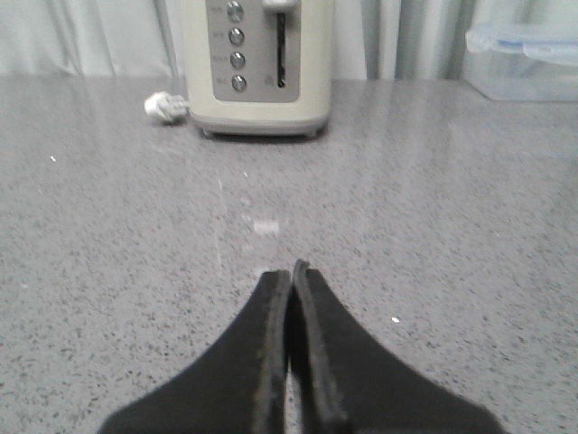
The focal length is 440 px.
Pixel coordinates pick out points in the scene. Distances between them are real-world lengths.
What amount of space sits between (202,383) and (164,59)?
662 mm

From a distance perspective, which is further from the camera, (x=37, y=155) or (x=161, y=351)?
(x=37, y=155)

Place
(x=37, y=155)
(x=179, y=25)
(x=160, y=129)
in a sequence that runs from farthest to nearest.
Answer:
(x=179, y=25) → (x=160, y=129) → (x=37, y=155)

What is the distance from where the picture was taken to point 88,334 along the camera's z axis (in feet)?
0.78

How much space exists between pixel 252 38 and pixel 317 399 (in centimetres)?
37.4

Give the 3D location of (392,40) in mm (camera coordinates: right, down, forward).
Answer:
(150, -229, 650)

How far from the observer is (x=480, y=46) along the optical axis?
0.58 m

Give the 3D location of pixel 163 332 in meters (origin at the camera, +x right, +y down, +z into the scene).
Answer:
(-0.067, 0.072, 0.238)

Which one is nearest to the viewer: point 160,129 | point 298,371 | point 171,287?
point 298,371

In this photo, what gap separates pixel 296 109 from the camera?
0.43 m

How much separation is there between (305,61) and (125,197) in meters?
0.20

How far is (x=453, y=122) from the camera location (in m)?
0.52

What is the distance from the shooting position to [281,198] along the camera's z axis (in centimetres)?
36.3

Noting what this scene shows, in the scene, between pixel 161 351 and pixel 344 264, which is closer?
pixel 161 351

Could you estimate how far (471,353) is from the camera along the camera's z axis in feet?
0.75

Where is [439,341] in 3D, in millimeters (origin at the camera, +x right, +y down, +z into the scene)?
(79, 76, 234)

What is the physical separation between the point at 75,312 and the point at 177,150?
223 millimetres

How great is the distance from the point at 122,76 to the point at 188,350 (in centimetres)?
55.8

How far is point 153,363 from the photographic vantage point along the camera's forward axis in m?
0.22

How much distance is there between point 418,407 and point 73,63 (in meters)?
0.74

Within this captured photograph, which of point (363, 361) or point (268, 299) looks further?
point (268, 299)

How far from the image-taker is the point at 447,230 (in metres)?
0.32

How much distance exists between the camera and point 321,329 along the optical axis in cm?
8.7
